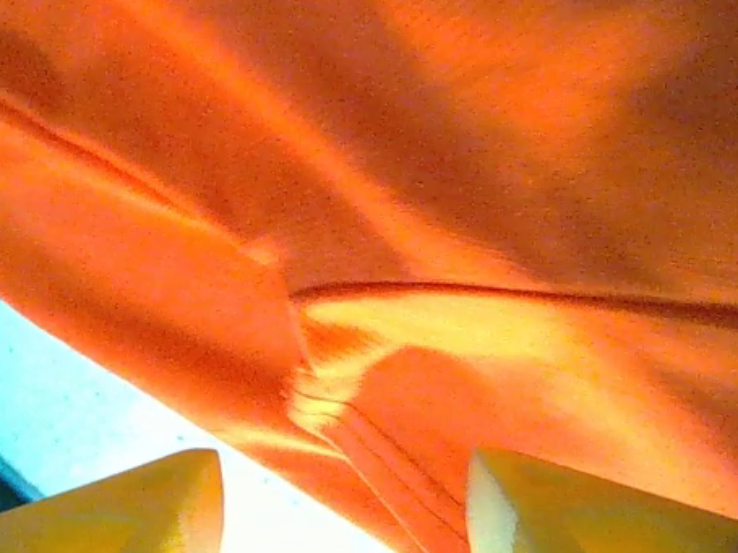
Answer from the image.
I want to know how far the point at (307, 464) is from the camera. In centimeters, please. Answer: Approximately 18.4 centimeters.
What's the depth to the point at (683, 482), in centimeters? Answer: Approximately 12.4 centimeters.
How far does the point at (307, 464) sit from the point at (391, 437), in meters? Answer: Approximately 0.034 meters.
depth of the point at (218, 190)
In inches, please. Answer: Approximately 6.3 inches.
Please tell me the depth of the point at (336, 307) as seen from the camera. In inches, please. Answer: Approximately 5.7 inches.
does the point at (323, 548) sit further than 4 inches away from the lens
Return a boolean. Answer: True
